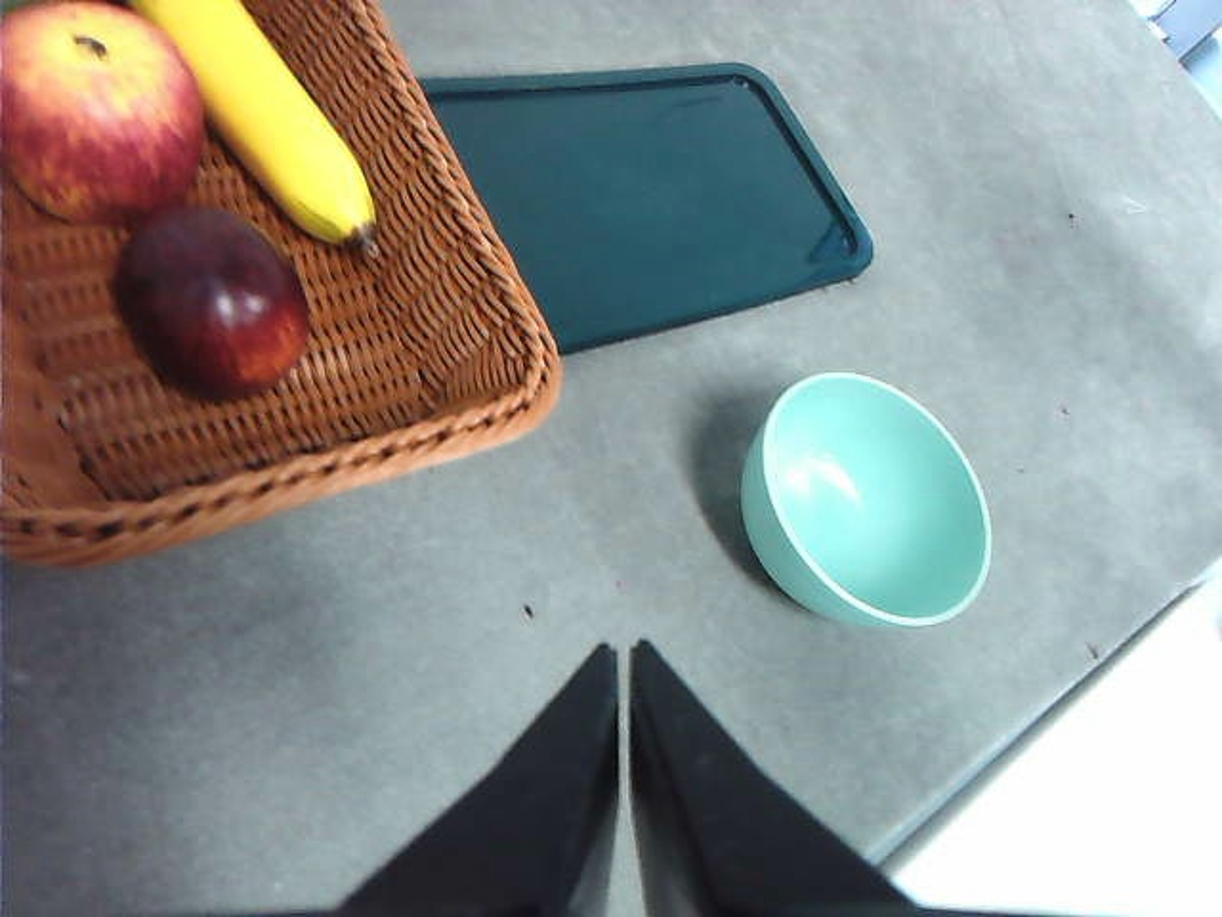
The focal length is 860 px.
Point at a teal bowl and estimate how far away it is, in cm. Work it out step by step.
Position in the image: (863, 501)
Opposite edges: (741, 499), (984, 499)
Size in the image = 984 - 741 = 243 px
Physical size: about 11.7 cm
Depth = focal length * physical size / size in the image = 860 * 11.7 / 243 = 41.4 cm
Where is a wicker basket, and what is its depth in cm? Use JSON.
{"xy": [430, 363], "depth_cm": 36.5}
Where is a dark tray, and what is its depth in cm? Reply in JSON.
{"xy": [659, 199], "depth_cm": 48.5}
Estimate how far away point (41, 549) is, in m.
0.238
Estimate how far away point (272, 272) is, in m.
0.298
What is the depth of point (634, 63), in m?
0.531
